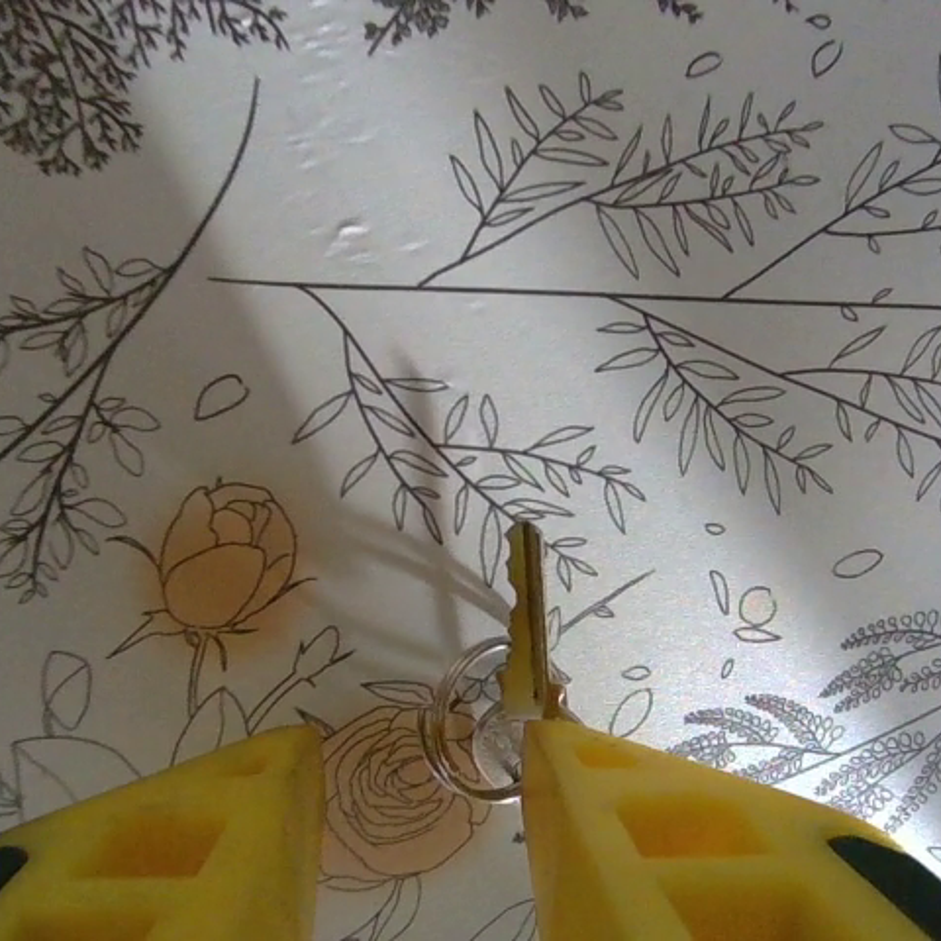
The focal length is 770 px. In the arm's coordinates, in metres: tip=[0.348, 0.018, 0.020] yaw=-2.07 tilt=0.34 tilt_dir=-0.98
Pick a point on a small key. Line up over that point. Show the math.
Small key: at (524, 589)
Where the gripper would land: (413, 729)
Offset right in the picture ~ 0.015 m
Offset up in the picture ~ 0.019 m
Picture right, in the arm's axes = (cos(yaw), sin(yaw)) = (cos(-2.07), sin(-2.07)) = (-0.479, -0.878)
Picture up, in the arm's axes = (-sin(yaw), cos(yaw)) = (0.878, -0.479)
Move = offset right * picture right + offset up * picture up = 0.015 * (-0.479, -0.878) + 0.019 * (0.878, -0.479) = (0.009, -0.022) m
Target = tip + move = (0.348, 0.018) + (0.009, -0.022) = (0.357, -0.004) m
Distance to move = sqrt(0.009**2 + (-0.022)**2) = 0.024 m
Lined up to begin with (within 0.02 m)? 0.024 >= 0.02, so no
